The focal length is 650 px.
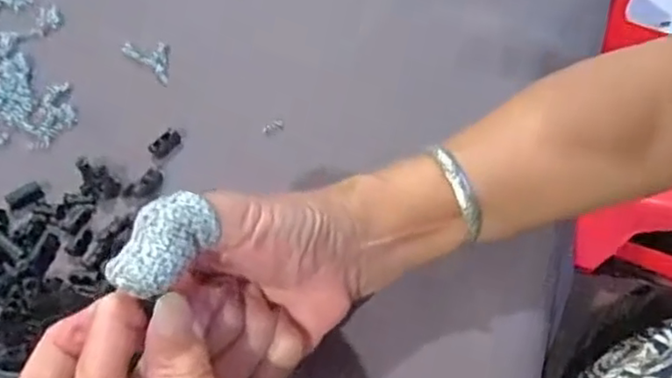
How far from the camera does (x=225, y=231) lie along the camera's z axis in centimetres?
24.5

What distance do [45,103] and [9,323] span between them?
0.139 metres

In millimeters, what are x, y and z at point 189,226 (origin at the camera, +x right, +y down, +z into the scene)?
(-52, 13, 230)

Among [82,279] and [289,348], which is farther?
[82,279]

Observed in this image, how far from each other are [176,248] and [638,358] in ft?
0.880

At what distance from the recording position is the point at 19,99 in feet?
1.283

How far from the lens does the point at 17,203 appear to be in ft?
1.183

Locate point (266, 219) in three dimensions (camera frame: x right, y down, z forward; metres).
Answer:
(-0.027, 0.012, 0.255)

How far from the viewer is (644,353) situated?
35.3cm

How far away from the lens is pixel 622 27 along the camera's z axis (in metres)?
0.820

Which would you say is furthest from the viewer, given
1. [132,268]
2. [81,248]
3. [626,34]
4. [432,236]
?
[626,34]

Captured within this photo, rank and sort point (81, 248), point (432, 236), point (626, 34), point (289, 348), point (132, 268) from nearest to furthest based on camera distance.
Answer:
point (132, 268) < point (289, 348) < point (432, 236) < point (81, 248) < point (626, 34)

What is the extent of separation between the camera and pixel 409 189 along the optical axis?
11.93 inches

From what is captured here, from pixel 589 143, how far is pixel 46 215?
0.288 m

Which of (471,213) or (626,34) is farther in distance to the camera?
(626,34)

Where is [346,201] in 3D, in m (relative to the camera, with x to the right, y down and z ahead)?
(0.005, 0.006, 0.296)

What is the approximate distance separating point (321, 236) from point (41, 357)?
11.6 centimetres

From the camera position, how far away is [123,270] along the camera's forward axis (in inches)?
8.67

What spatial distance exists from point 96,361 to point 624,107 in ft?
0.844

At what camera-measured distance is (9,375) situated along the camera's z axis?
0.993ft

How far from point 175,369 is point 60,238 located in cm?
15.8

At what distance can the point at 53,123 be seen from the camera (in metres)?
0.386

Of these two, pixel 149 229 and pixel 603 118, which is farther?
pixel 603 118
